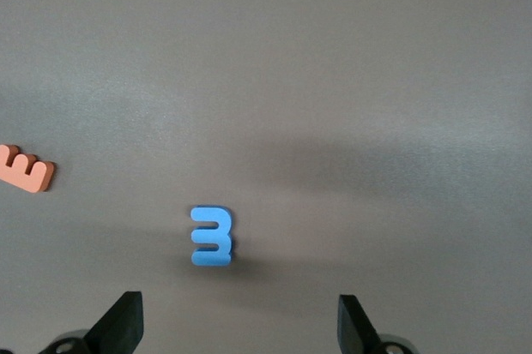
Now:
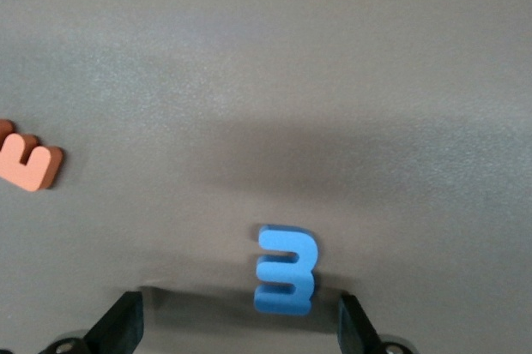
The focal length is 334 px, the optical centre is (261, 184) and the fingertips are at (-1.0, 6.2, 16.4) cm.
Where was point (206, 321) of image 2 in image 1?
[160, 277]
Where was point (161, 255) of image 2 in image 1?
[126, 232]
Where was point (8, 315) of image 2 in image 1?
[18, 285]
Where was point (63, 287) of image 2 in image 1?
[58, 261]
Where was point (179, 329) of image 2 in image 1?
[141, 285]
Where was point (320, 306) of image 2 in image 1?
[238, 259]
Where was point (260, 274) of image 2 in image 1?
[194, 239]
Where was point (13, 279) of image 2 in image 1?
[21, 258]
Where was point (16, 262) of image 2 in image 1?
[23, 245]
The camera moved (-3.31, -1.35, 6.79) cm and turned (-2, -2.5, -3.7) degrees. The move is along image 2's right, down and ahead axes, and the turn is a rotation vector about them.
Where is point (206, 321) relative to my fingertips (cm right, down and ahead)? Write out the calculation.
In image 1: (160, 277)
Lens distortion: small
With the camera's turn undone = (160, 277) rotated by (2, 2.5, 3.7) degrees = (171, 257)
Shift in y = 257 − 321 = -64 px
Pixels from centre = 257 − 184 = 73 px
Depth = (focal length × move down − pixels from centre × move ahead) ÷ shift = (334 × (-1.35) − 73 × 6.79) ÷ (-64) = (-450.9 − 495.67) ÷ (-64) = -946.57 ÷ (-64) = 14.8 cm
Right of the camera = (x − centre x) × depth ÷ focal length = (206 − 261) × 14.8 ÷ 334 = -2.4 cm
Down from the camera = (y − centre y) × depth ÷ focal length = (321 − 184) × 14.8 ÷ 334 = 6.1 cm
From the fingertips = (right, down, depth) − fingertips = (-2.4, 6.1, 14.8) − (-1.0, 6.2, 16.4) = (-1.4, -0.1, -1.6) cm
Between the fingers? yes
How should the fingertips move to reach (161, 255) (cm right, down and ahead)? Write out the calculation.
In image 1: (126, 232)
Lens distortion: small
With the camera's turn undone = (126, 232) rotated by (2, 2.5, 3.7) degrees = (141, 211)
Shift in y = 211 − 255 = -44 px
Pixels from centre = 211 − 184 = 27 px
Depth = (focal length × move down − pixels from centre × move ahead) ÷ shift = (334 × (-1.35) − 27 × 6.79) ÷ (-44) = (-450.9 − 183.33) ÷ (-44) = -634.23 ÷ (-44) = 14.4 cm
Right of the camera = (x − centre x) × depth ÷ focal length = (161 − 261) × 14.4 ÷ 334 = -4.3 cm
Down from the camera = (y − centre y) × depth ÷ focal length = (255 − 184) × 14.4 ÷ 334 = 3.1 cm
From the fingertips = (right, down, depth) − fingertips = (-4.3, 3.1, 14.4) − (-1.0, 6.2, 16.4) = (-3.3, -3.1, -2.0) cm
Between the fingers? no
